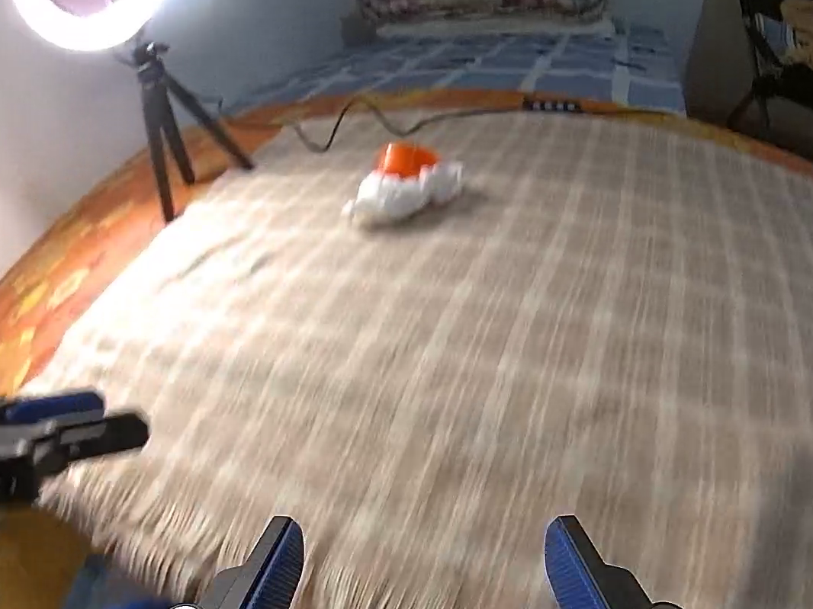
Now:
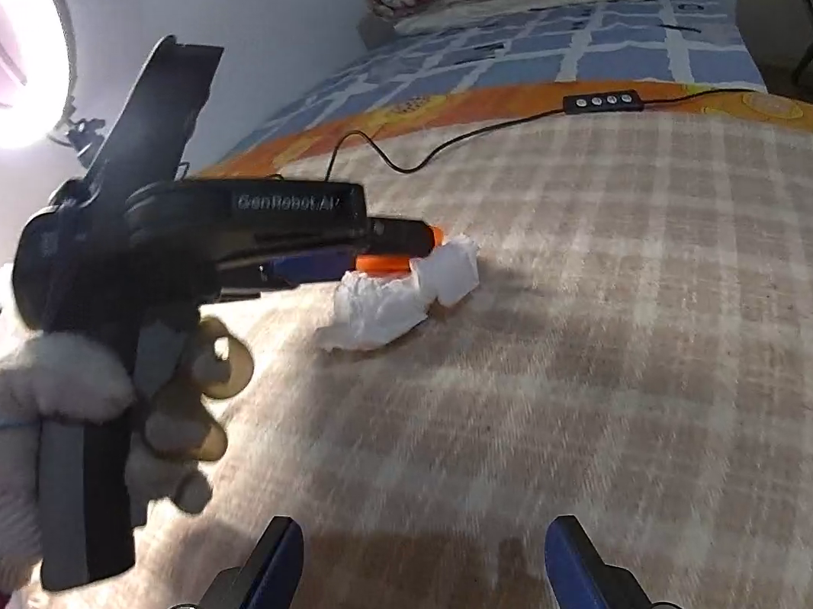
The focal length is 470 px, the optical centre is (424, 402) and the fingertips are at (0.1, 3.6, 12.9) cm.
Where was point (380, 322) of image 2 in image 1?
[396, 203]
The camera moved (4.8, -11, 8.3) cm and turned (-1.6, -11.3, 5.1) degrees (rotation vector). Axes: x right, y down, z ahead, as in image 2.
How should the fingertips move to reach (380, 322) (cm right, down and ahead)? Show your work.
In image 1: (396, 203)
Lens distortion: too large to triangulate
Depth by eye ≈ 21.6 cm
Right of the camera = (x - centre x) * depth / focal length = (380 - 424) * 21.6 / 470 = -2.0 cm
Down from the camera = (y - centre y) * depth / focal length = (322 - 402) * 21.6 / 470 = -3.7 cm
From the fingertips = (right, down, depth) - fingertips = (-2.0, -3.7, 21.6) - (0.1, 3.6, 12.9) = (-2.1, -7.3, 8.7) cm
Would the fingertips close on that exact spot? no
